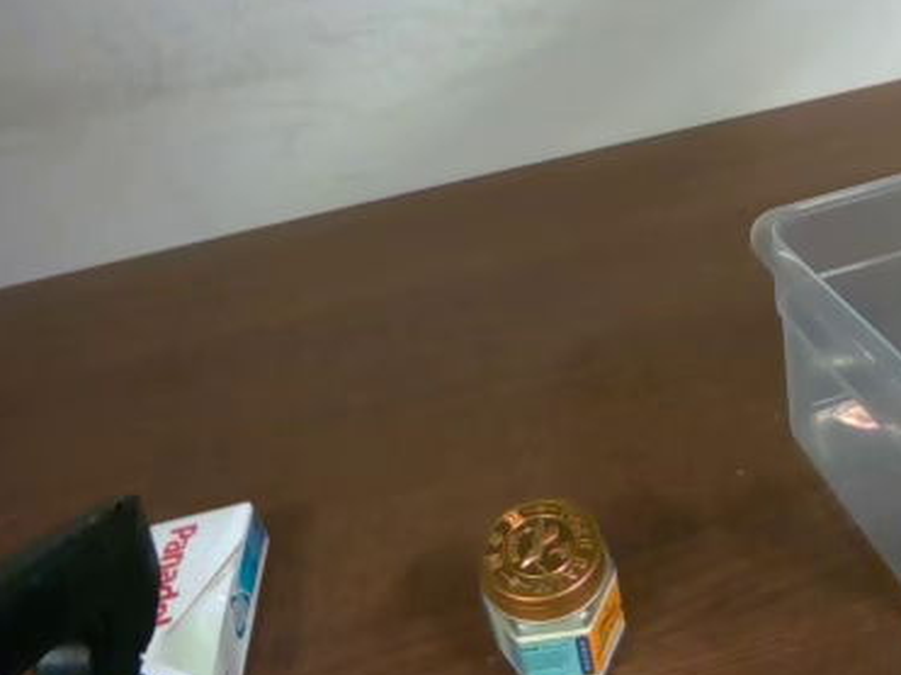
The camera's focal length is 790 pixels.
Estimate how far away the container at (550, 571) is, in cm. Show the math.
Real size ≈ 4.0 cm
Edge pixels: (485, 607), (614, 582)
Size in pixels = √((614 − 485)² + (607 − 582)²) = 131 px
Distance = focal length × real size / size in pixels = 790 × 4.0 / 131 = 24.1 cm
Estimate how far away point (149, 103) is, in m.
0.564
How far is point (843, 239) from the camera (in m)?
0.304
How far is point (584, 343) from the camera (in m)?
0.416
